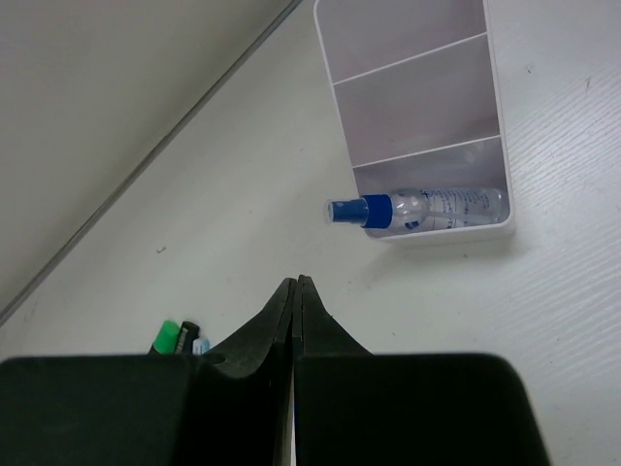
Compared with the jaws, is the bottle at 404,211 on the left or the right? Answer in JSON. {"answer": "right"}
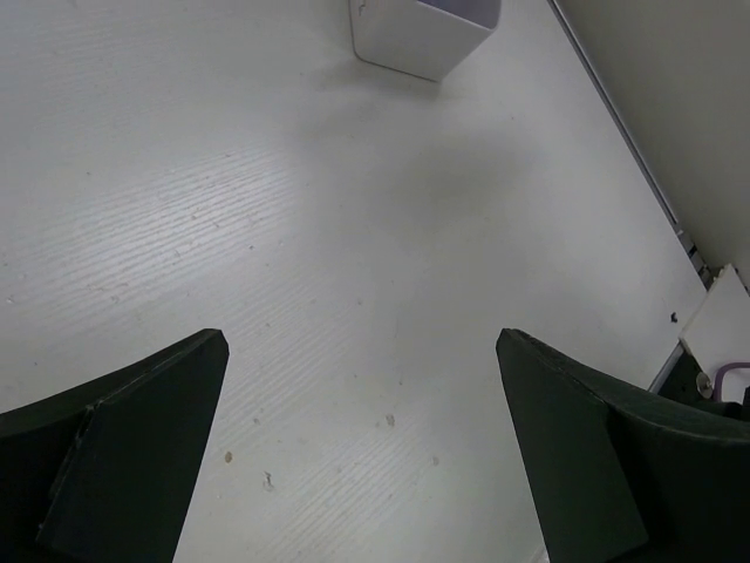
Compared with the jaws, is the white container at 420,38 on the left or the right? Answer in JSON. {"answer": "right"}
